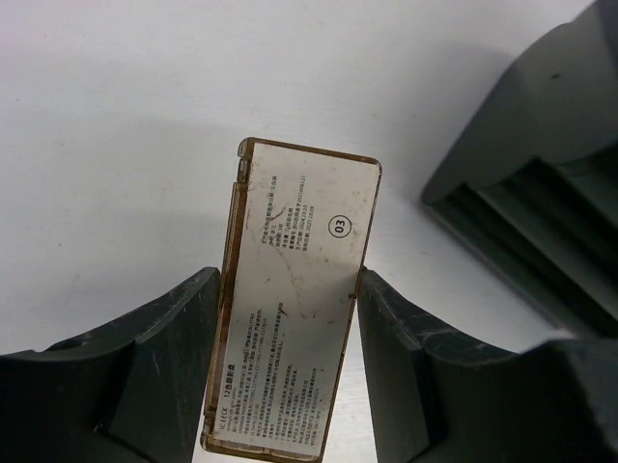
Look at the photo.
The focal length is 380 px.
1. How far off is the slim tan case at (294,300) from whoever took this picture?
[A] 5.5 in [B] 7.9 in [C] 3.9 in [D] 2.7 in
A
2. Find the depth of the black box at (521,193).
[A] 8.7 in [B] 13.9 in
A
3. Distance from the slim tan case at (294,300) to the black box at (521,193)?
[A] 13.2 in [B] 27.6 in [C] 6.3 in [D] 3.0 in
C
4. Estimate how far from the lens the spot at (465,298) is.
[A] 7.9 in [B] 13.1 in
B
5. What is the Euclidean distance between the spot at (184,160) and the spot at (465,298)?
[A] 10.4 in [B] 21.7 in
A
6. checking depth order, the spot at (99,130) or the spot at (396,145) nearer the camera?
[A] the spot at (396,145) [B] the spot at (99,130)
B
